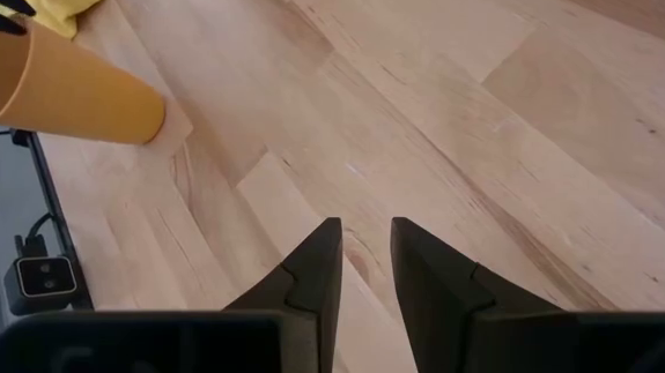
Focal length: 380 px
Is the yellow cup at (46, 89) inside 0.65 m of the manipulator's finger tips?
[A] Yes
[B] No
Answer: [A] Yes
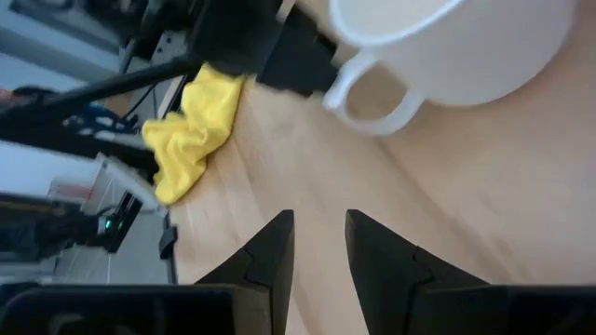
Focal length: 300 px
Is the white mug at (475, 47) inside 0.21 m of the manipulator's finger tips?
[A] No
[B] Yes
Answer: [B] Yes
